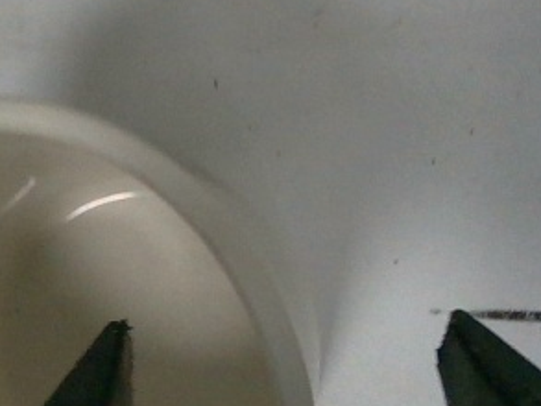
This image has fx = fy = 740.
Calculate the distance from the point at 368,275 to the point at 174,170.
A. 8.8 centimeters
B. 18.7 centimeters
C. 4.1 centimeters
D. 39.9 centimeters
A
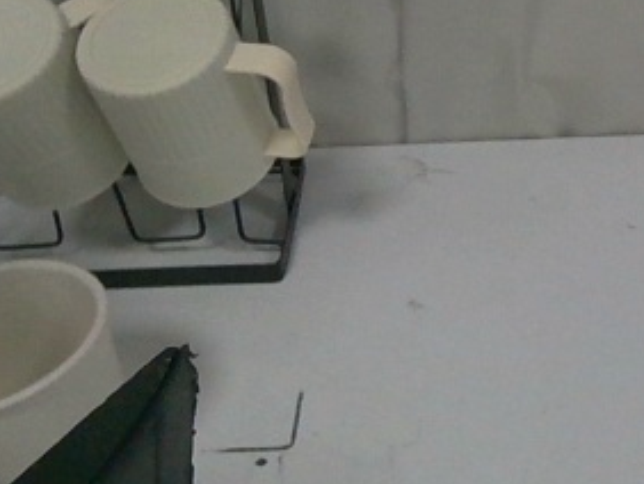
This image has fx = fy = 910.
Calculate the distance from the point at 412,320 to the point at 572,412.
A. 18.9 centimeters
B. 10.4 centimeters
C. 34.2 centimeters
B
